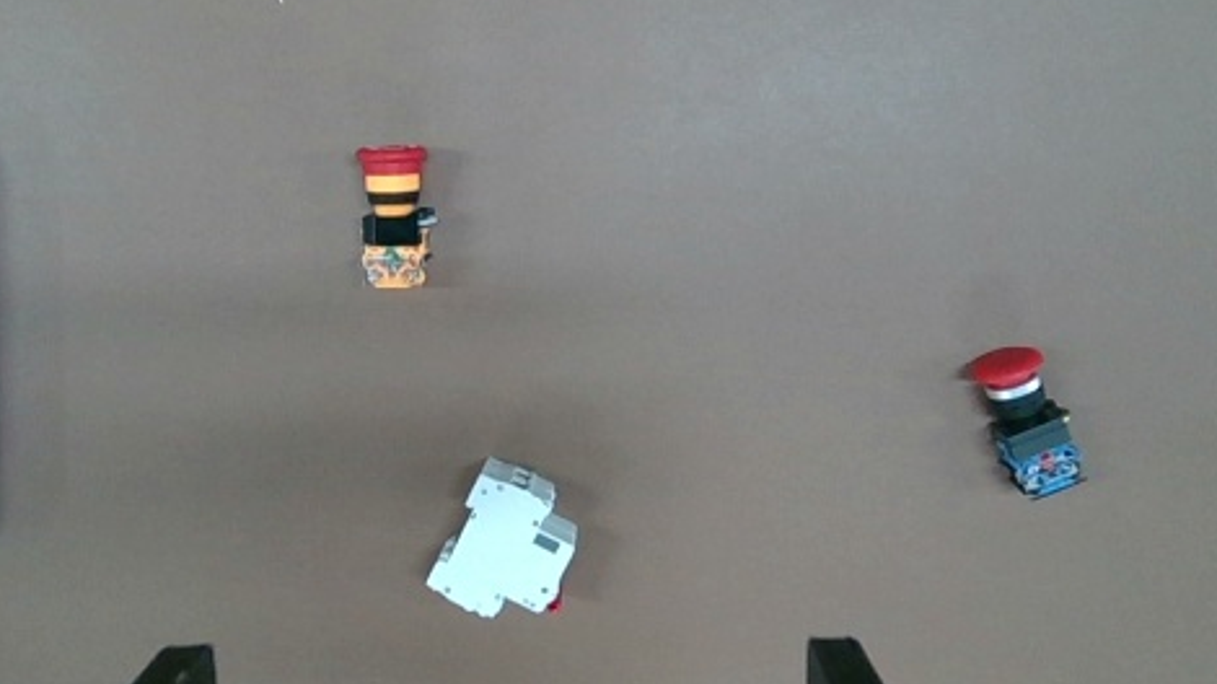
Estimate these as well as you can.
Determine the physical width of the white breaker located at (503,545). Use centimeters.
About 6.5cm across.
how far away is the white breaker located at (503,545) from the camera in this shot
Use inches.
Maybe 22.0in.
